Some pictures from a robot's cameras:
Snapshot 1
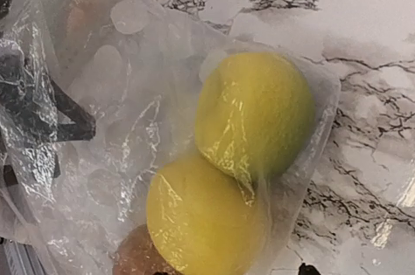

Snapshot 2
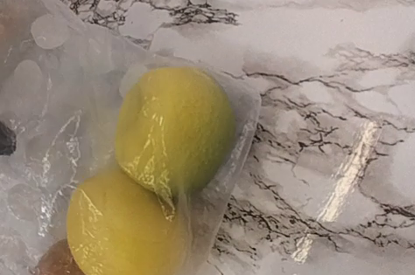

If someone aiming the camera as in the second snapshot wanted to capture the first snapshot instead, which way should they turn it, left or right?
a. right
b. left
b.
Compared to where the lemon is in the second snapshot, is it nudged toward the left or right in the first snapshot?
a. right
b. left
a.
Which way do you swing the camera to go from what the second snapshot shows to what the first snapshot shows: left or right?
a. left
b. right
a.
